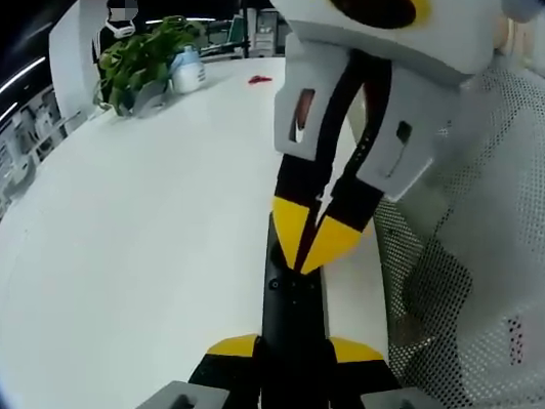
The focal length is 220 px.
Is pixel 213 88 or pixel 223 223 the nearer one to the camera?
pixel 223 223

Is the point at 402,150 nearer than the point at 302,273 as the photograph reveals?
Yes

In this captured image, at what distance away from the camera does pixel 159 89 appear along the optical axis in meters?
0.467

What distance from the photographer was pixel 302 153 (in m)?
0.102

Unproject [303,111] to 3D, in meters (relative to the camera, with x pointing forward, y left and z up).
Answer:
(0.098, -0.014, 0.046)

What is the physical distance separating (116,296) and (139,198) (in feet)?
0.407

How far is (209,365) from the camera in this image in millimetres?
69

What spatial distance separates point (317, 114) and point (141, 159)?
1.008 feet

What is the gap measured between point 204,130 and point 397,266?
1.112 ft

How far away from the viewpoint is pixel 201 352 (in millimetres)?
112

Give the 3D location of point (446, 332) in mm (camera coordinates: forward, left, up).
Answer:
(101, -129, -93)

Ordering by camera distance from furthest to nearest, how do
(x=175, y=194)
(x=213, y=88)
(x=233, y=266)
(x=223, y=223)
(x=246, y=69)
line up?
1. (x=246, y=69)
2. (x=213, y=88)
3. (x=175, y=194)
4. (x=223, y=223)
5. (x=233, y=266)

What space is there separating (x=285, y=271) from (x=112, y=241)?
0.187 metres

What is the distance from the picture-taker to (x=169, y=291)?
0.473 feet

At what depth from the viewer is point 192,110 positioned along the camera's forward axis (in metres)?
0.438

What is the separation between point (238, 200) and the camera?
0.211 m

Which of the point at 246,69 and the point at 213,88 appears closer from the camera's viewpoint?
the point at 213,88

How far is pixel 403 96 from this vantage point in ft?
0.238

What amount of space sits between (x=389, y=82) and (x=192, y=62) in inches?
25.68

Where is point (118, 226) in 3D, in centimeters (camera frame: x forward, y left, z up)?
(19.7, 17.4, -1.8)

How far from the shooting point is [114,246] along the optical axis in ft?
0.582

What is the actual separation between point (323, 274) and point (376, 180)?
0.087m

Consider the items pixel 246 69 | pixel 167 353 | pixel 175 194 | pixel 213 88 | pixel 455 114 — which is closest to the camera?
pixel 455 114
